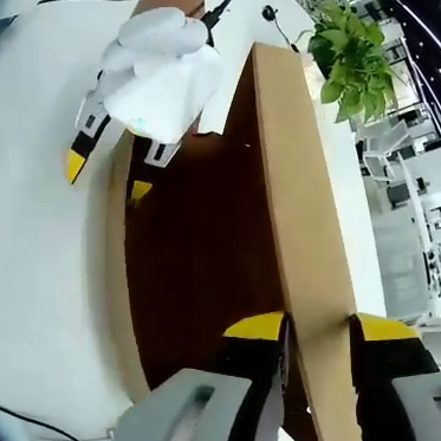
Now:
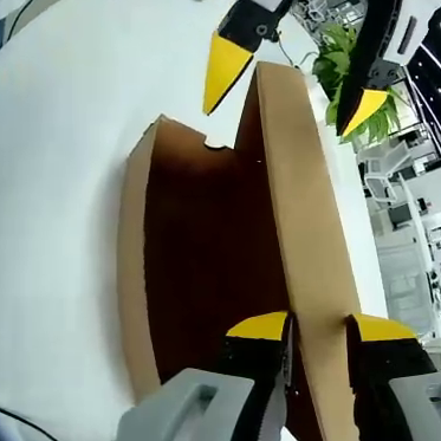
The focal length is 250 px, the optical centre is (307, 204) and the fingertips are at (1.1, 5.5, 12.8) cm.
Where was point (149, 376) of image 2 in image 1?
[133, 364]
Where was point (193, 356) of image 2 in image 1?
[182, 343]
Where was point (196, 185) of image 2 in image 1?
[183, 170]
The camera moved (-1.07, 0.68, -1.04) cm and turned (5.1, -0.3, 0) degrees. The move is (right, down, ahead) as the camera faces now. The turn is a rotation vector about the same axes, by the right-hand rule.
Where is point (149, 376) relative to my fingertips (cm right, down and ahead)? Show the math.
Same point in image 1: (133, 364)
Lens distortion: too large to triangulate
Estimated depth ≈ 13.8 cm
Right of the camera ≈ -13.0 cm
Down from the camera ≈ 14.1 cm
Offset = (right, down, depth) - fingertips = (-13.0, 14.1, 13.8) - (1.1, 5.5, 12.8) = (-14.1, 8.6, 1.0) cm
Would the fingertips close on that exact spot? no
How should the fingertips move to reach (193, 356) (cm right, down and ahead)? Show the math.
Same point in image 1: (182, 343)
Lens distortion: too large to triangulate
Estimated depth ≈ 23.1 cm
Right of the camera ≈ -13.3 cm
Down from the camera ≈ 17.7 cm
Offset = (right, down, depth) - fingertips = (-13.3, 17.7, 23.1) - (1.1, 5.5, 12.8) = (-14.4, 12.2, 10.3) cm
Would the fingertips close on that exact spot? no
